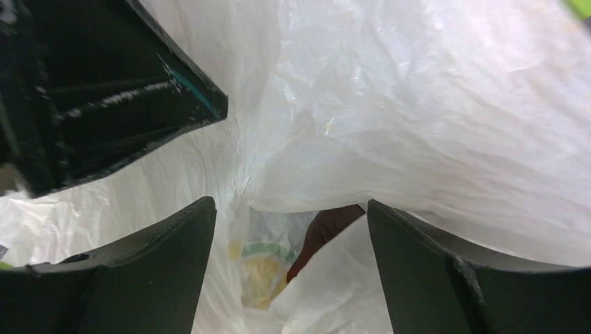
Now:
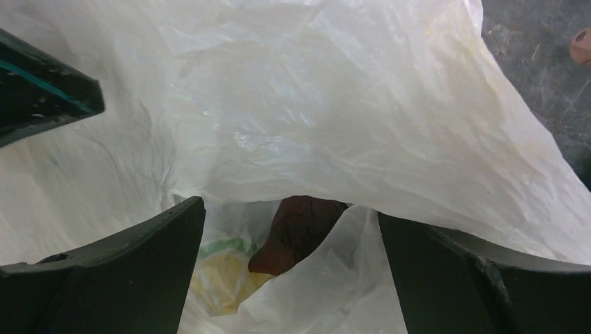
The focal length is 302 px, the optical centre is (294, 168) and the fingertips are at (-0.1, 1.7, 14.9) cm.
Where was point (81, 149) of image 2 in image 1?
[182, 153]
